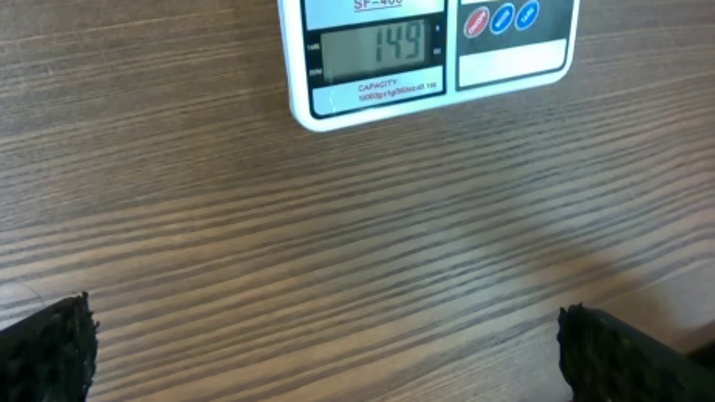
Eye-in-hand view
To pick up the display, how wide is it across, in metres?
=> 0.020
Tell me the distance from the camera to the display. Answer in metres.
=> 0.214
